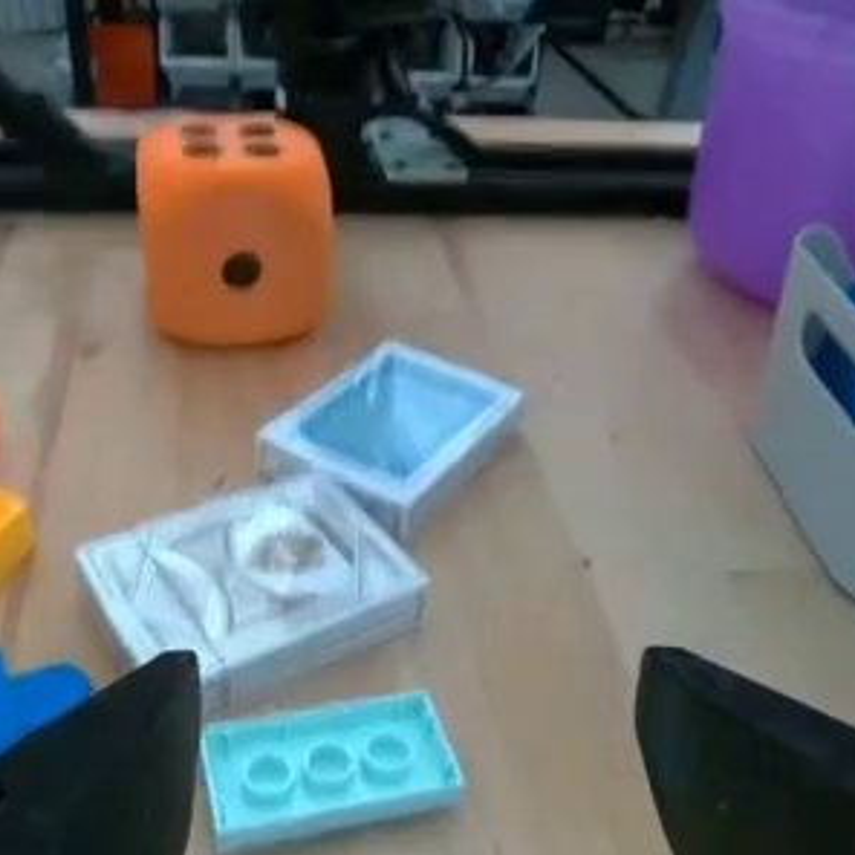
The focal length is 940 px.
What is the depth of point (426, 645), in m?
0.289
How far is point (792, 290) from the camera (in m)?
0.344
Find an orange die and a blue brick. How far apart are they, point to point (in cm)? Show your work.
Orange die: pixel (235, 203), depth ≈ 37.8 cm
Blue brick: pixel (336, 766), depth ≈ 24.2 cm
Gap across the image ≈ 19.6 cm
Depth gap = 37.8 − 24.2 = 13.6 cm
Straight-line distance = √(gap across the image² + depth gap²) = √(19.6² + 13.6²) = 23.9 cm
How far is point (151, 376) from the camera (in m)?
0.400
